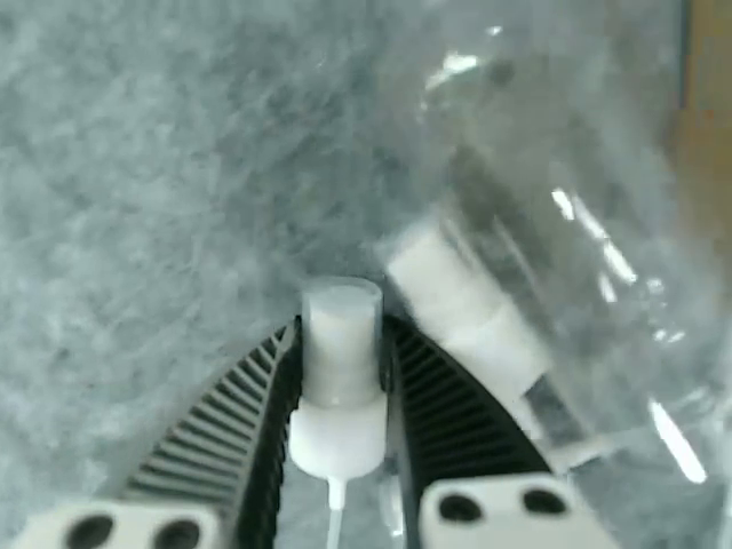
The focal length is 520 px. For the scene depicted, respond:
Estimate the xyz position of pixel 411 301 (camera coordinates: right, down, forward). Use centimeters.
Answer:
(1.1, 0.5, 11.8)

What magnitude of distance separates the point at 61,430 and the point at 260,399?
7.1cm

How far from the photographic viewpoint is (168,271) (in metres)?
0.119

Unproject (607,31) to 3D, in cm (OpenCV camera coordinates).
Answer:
(4.7, -4.8, 10.1)

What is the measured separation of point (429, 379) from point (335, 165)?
49mm

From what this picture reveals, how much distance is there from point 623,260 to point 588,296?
0.036 ft

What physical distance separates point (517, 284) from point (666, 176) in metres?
0.038

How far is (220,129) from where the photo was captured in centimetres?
10.8

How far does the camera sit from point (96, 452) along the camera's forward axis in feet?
0.446

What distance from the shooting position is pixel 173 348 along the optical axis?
12.5 centimetres

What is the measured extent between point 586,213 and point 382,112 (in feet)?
0.162

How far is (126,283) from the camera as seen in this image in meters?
0.120

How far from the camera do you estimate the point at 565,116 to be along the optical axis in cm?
10.7

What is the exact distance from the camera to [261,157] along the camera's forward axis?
110 mm

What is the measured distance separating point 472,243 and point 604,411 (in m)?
0.056

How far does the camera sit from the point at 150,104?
107 millimetres

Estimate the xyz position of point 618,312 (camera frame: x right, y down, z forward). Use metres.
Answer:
(0.059, 0.008, 0.121)

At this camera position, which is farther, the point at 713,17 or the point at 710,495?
the point at 710,495

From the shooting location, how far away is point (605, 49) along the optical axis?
4.02 inches
